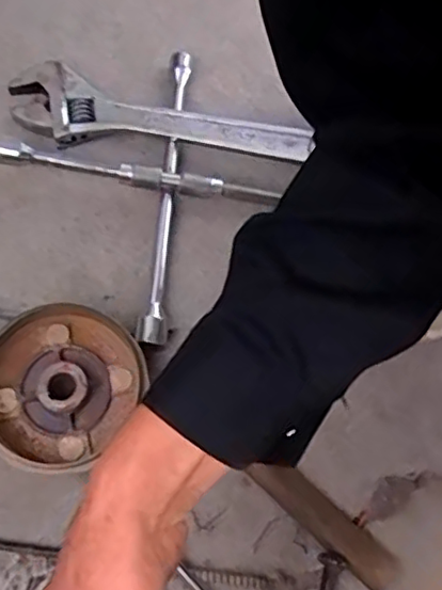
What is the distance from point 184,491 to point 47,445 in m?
0.27

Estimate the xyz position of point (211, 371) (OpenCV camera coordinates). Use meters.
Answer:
(-0.005, 0.038, 0.328)

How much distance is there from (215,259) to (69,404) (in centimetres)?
20.5

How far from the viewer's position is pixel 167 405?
1.068 feet

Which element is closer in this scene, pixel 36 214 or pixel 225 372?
pixel 225 372

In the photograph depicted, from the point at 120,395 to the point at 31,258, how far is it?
0.17 metres

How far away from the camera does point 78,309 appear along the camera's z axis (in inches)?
22.96

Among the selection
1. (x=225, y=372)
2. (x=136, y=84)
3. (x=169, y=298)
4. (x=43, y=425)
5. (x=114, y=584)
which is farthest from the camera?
(x=136, y=84)

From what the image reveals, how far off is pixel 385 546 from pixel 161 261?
0.32 meters

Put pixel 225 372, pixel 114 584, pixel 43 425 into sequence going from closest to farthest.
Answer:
pixel 114 584, pixel 225 372, pixel 43 425

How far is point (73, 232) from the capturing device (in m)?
0.66

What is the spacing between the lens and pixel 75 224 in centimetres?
66.4

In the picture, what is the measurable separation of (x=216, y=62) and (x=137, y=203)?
212 millimetres

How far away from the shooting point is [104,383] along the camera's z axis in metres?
0.58

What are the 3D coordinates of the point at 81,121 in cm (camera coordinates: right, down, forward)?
(-14.7, -18.4, 68.3)

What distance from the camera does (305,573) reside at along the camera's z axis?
1.848ft

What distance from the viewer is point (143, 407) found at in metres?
0.33

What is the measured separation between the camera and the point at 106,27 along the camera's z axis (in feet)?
2.49

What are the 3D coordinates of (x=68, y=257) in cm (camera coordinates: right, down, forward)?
(-15.1, -3.7, 65.0)

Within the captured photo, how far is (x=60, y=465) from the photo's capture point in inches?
21.03

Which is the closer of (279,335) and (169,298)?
(279,335)

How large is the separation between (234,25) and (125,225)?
0.30 meters

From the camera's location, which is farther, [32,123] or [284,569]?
[32,123]
